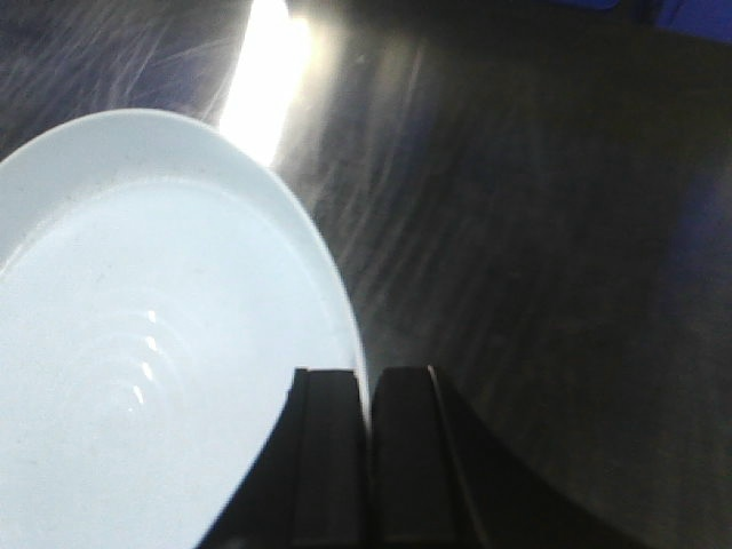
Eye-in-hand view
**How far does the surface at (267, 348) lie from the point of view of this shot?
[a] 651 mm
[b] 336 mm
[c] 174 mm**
[c] 174 mm

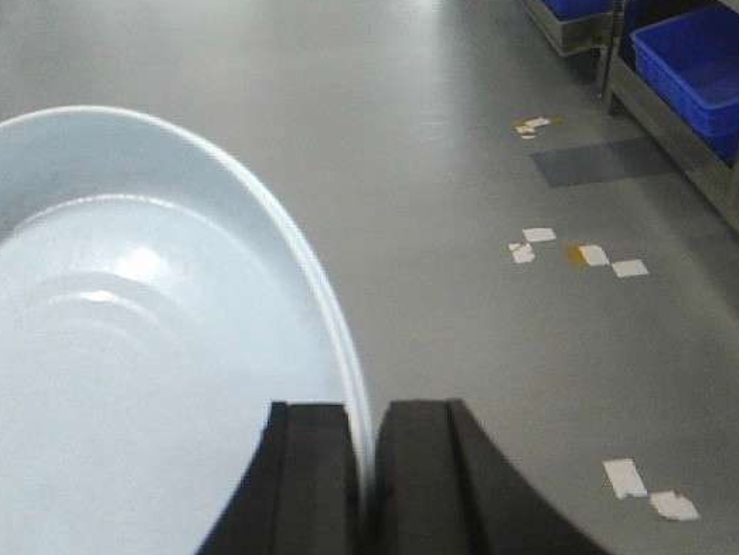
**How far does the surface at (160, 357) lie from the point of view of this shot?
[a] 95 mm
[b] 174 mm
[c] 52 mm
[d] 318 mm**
[b] 174 mm

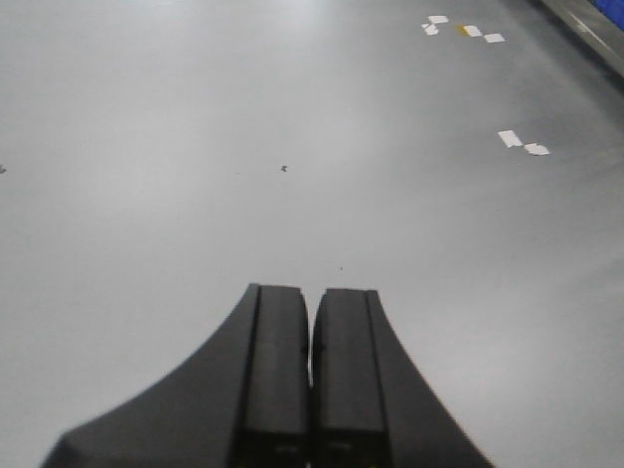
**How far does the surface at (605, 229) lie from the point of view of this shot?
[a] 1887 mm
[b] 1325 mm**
[b] 1325 mm

